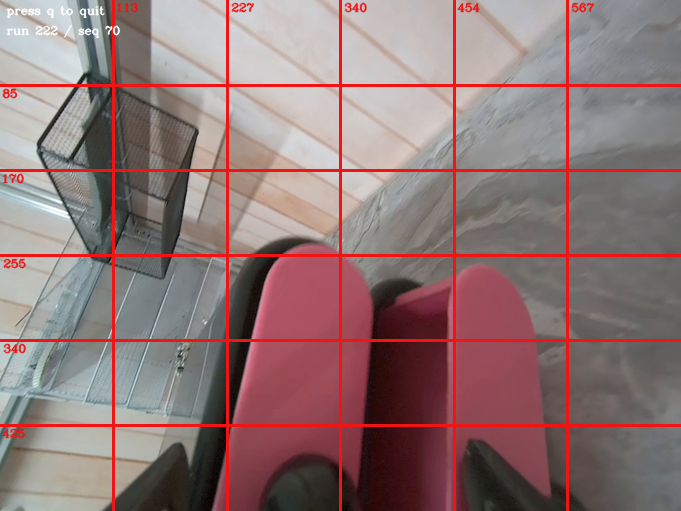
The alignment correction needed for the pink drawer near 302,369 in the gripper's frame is 1.1 centimetres to the left and 0.6 centimetres up.
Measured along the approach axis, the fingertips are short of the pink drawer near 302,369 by 3.1 centimetres.
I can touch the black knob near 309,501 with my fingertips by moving 0.6 centimetres to the left, 0.4 centimetres down and 0.9 centimetres back.
